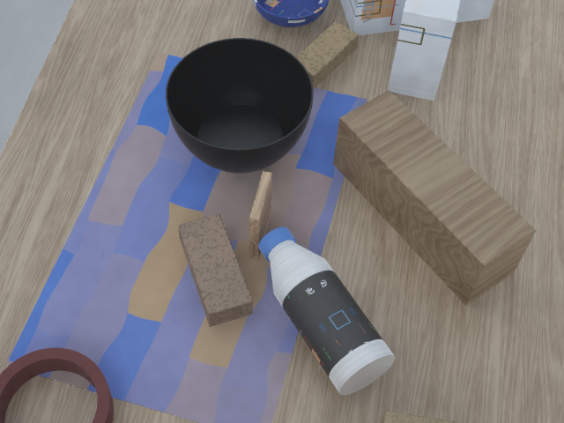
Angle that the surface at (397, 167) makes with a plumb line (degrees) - 89 deg
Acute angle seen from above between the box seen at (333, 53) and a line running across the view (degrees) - 51 deg
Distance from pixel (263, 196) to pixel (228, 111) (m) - 0.16 m
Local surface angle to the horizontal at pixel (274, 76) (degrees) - 71 deg
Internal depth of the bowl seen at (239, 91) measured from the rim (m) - 0.07 m
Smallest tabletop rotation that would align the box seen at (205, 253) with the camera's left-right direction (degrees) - 70 deg
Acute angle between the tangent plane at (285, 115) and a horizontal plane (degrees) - 56 deg
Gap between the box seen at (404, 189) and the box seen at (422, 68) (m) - 0.06 m
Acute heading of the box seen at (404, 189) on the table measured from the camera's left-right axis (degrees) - 54 deg
